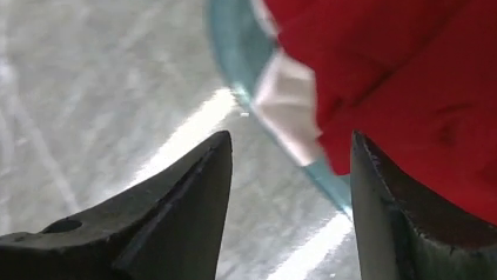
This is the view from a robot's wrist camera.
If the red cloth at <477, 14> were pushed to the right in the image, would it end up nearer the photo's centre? No
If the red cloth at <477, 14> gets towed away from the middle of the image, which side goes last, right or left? Left
